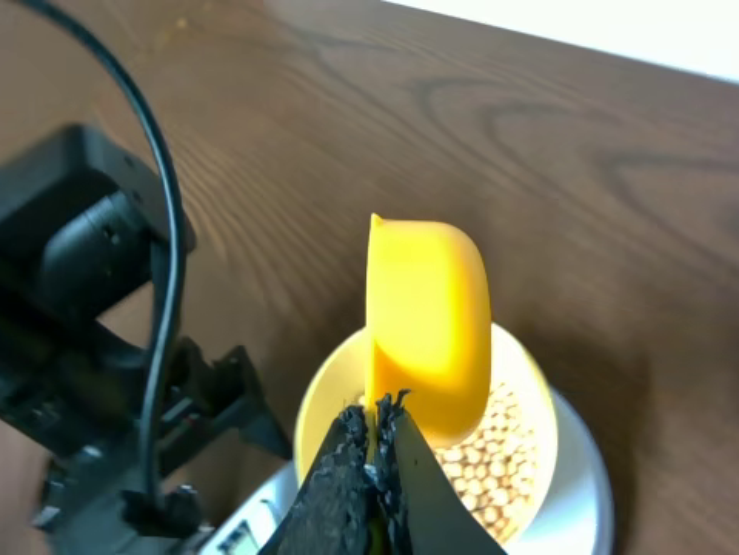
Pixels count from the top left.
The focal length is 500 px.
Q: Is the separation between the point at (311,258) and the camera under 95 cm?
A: yes
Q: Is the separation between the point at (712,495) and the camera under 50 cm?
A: yes
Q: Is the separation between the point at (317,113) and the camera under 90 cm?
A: yes
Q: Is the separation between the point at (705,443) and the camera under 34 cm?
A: yes
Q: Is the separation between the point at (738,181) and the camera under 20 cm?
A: no
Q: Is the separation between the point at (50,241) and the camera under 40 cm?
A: yes
